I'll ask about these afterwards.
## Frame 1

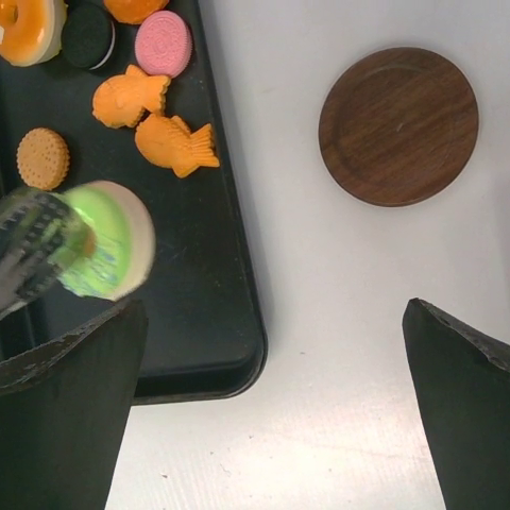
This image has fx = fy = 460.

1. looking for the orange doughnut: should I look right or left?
Left
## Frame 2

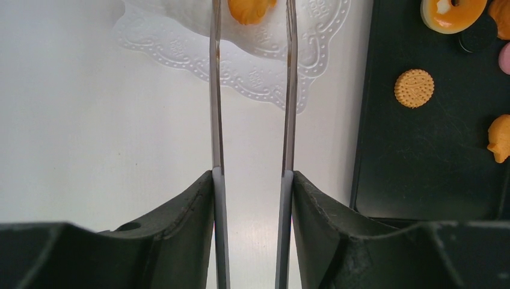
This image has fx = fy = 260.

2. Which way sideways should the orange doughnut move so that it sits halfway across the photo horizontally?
Left
